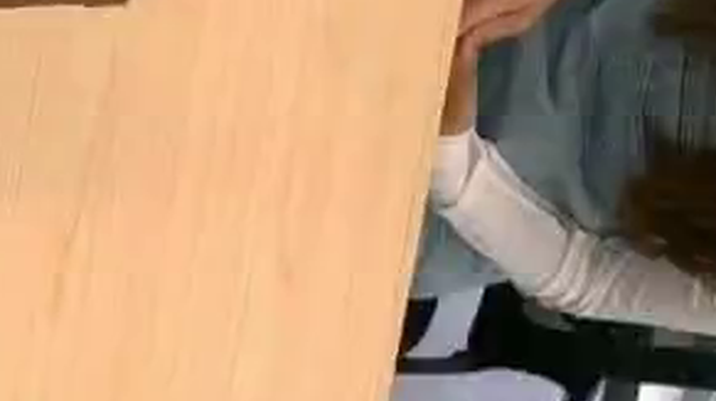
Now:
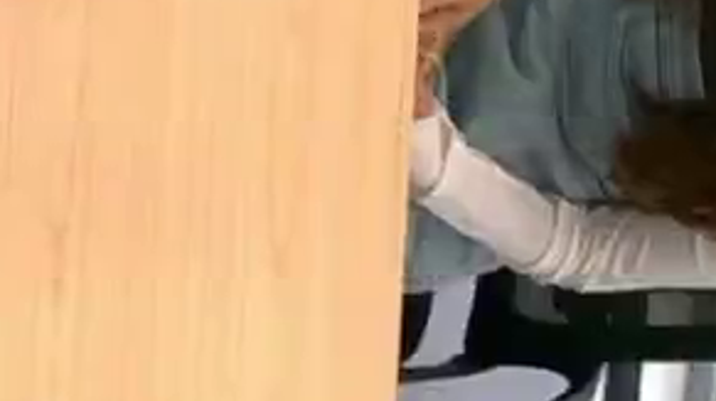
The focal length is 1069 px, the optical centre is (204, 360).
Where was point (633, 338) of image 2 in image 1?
[635, 356]
